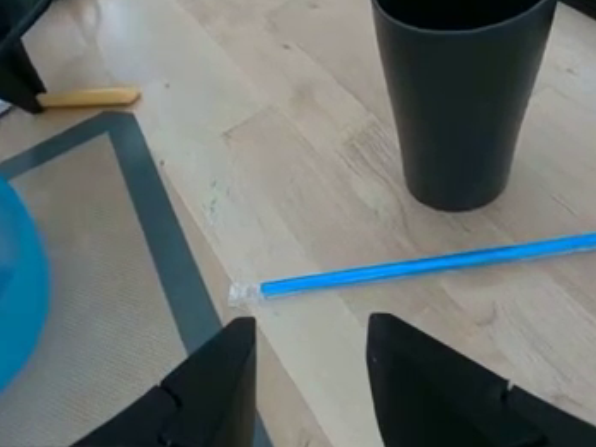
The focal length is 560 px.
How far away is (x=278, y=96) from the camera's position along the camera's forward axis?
0.41 m

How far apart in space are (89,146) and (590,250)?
0.35 meters

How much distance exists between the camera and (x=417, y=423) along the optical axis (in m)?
0.08

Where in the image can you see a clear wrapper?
(511, 252)

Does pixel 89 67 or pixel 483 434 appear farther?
pixel 89 67

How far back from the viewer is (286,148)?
15.05 inches

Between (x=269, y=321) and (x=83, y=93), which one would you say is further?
(x=83, y=93)

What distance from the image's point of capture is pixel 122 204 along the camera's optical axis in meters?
0.38

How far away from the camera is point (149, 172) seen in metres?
0.40

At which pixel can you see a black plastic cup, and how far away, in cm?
(464, 57), 22.8 cm

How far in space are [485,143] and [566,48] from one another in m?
0.15

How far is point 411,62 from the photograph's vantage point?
0.24m

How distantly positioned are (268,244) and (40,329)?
14.4cm

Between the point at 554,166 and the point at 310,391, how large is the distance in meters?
0.19

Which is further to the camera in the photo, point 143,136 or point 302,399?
point 143,136

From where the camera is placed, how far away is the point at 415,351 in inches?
3.38

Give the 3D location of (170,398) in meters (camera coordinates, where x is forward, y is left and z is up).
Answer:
(0.068, 0.016, -0.022)

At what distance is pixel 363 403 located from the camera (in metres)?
0.27

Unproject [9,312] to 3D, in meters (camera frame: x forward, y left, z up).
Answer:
(0.284, 0.155, -0.048)
